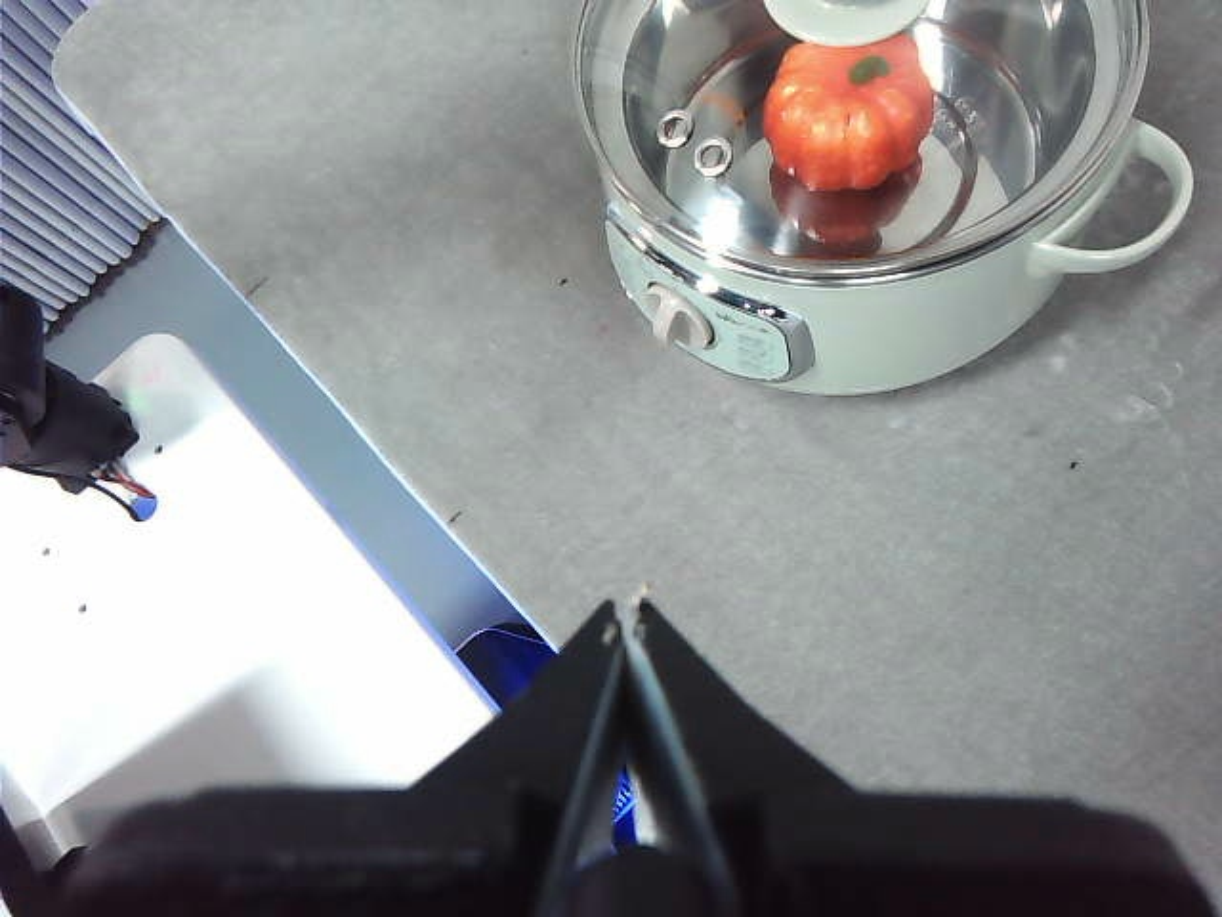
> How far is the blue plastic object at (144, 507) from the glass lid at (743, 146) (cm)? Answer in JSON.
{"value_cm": 42.4}
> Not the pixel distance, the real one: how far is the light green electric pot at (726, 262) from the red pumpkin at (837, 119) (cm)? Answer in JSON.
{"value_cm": 11.0}
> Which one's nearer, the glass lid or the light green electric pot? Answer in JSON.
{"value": "light green electric pot"}
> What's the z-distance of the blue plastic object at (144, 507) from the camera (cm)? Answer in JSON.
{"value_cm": 53.7}
